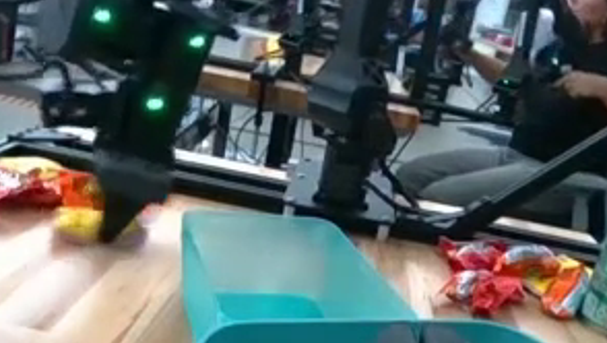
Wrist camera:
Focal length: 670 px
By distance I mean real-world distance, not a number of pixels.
As the crow flies, pixel 112,135 to pixel 546,178 is 45.9 centimetres.
As far as I can tell, pixel 391,236 is 75.6 centimetres from the camera.
Of pixel 310,269 and pixel 546,178, the camera is closer to pixel 310,269.
Relative to the camera, pixel 442,271 sits at a depth of 68.3 centimetres.
In this image, the depth of pixel 112,135 is roughly 56.7 centimetres.
